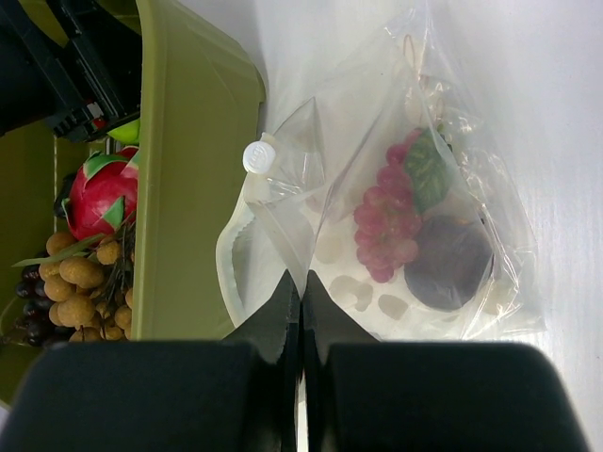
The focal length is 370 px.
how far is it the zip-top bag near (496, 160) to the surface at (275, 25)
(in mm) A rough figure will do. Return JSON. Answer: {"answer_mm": 237}
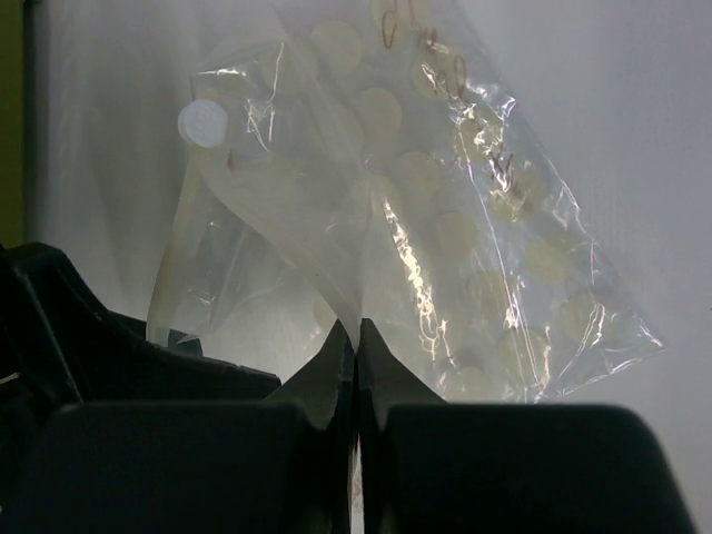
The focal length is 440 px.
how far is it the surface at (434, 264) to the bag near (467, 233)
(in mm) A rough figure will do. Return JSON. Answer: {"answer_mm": 27}
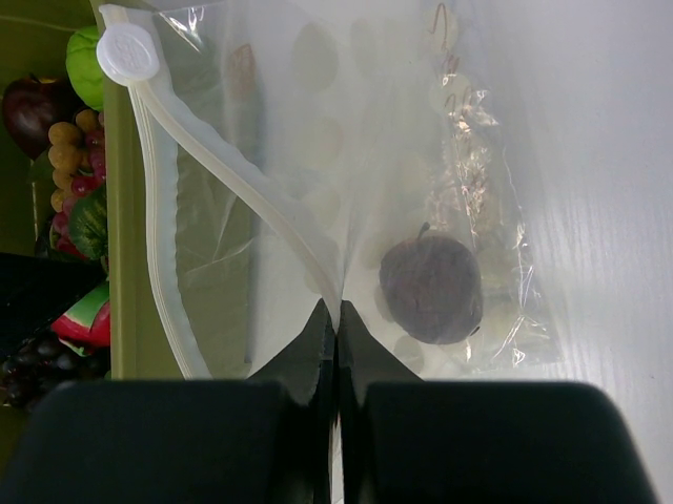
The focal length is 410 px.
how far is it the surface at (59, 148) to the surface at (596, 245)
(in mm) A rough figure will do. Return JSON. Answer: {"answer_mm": 425}
